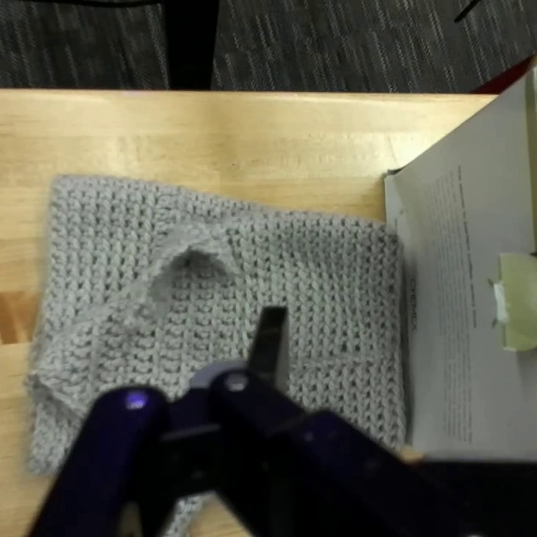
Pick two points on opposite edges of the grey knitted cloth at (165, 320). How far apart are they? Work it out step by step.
Physical span: about 17.9 cm
Endpoints: (38, 324), (399, 315)
Apparent span = sqrt((399 - 38)^2 + (324 - 315)^2) = 361 px
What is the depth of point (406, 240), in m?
0.303
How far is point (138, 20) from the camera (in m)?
1.153
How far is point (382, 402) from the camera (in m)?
0.284
